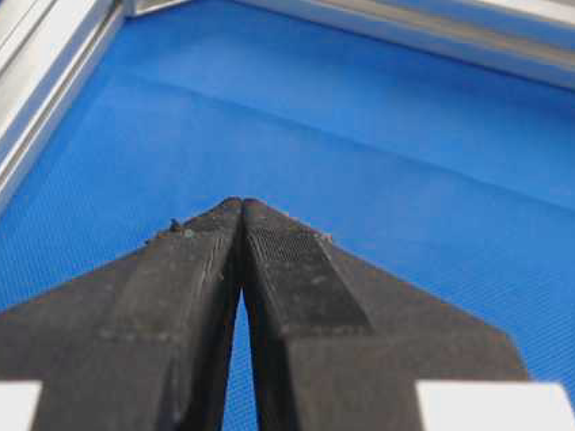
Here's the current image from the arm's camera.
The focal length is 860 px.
The camera is separated from pixel x=99, y=106 by 12 inches.
The z-distance from the camera to pixel x=563, y=286 is 11 inches.
Measured from the camera, the farther of pixel x=148, y=370 and pixel x=437, y=245 is pixel x=437, y=245.
